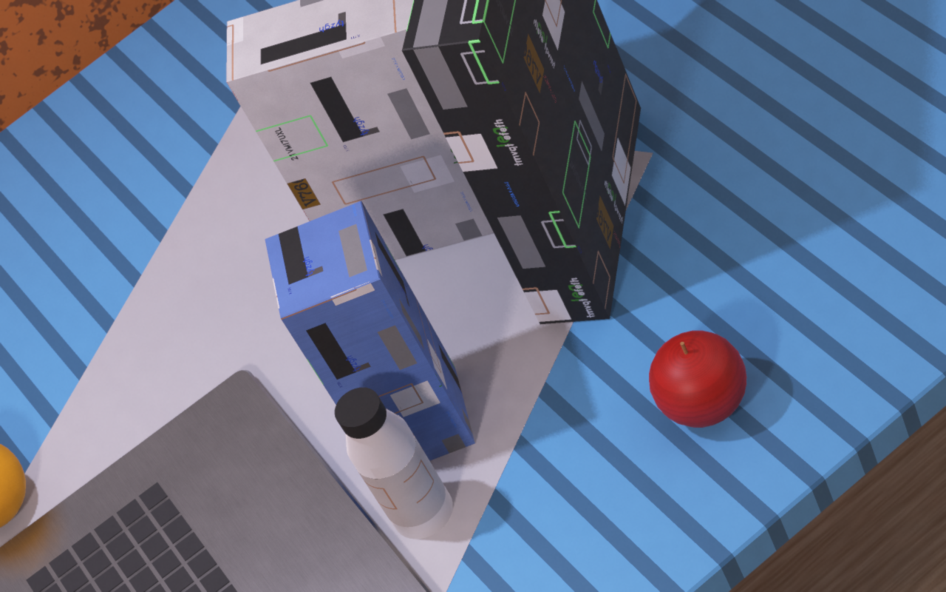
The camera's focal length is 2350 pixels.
- the box near <351, 119> depth value: 5.2 ft.
- distance camera to the bottle near <393, 465>: 4.8 ft.
- measured depth of the spot at <412, 459>: 4.9 ft.
- camera depth of the spot at <281, 361>: 5.5 ft.
- depth at the spot at <227, 103>: 6.1 ft.
- estimated depth of the spot at <403, 502>: 4.9 ft.
- the spot at <291, 179> camera distance: 5.3 ft.
- measured depth of the spot at <537, 227>: 5.0 ft.
